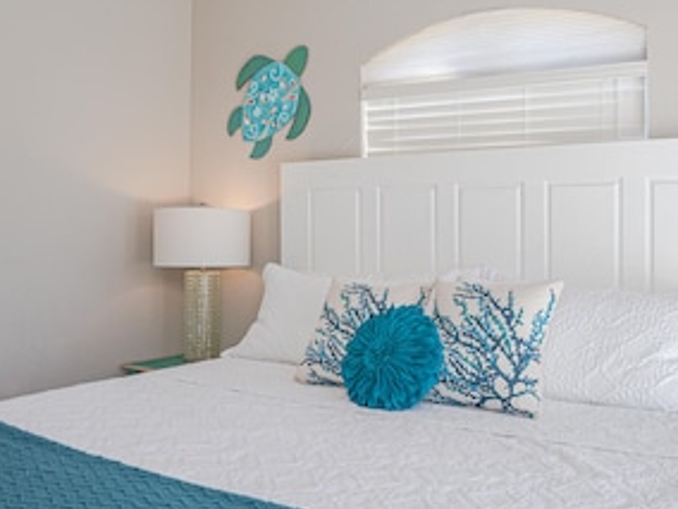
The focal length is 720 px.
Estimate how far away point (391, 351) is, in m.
2.02
